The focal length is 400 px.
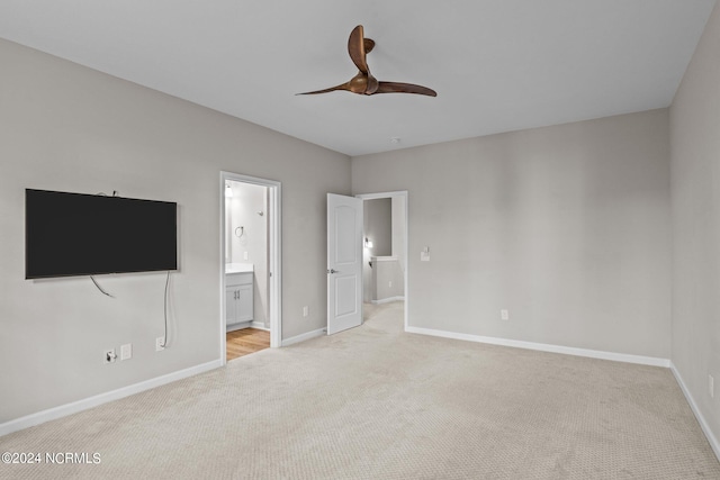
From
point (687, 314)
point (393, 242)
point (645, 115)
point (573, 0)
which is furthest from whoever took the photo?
point (393, 242)

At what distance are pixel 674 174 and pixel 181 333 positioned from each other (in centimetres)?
491

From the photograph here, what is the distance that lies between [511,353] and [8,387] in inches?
179

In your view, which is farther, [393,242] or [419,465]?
[393,242]

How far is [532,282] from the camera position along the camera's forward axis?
4.73 m

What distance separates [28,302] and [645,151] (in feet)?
18.5

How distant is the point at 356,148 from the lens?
18.8 ft

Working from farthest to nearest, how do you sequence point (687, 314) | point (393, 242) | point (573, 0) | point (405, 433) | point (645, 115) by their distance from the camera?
point (393, 242) → point (645, 115) → point (687, 314) → point (405, 433) → point (573, 0)

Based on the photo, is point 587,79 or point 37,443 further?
point 587,79

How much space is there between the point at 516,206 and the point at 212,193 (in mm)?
3516

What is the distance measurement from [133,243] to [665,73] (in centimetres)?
460

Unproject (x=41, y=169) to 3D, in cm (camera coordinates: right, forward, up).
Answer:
(-229, 285, 51)

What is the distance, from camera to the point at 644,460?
2.36 metres

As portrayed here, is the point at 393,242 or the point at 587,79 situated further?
the point at 393,242

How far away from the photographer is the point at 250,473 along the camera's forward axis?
2223 millimetres

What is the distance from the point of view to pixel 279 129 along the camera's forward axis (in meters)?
4.78

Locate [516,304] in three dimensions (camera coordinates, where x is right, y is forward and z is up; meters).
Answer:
(1.91, 4.83, -0.78)

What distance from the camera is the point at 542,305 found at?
15.3ft

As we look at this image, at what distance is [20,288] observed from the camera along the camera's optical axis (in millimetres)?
2744

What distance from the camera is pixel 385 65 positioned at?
3.11m

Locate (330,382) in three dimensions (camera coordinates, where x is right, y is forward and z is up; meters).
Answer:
(-0.27, 3.64, -1.32)

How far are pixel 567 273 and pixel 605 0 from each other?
3009 mm

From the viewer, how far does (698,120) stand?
2803 millimetres
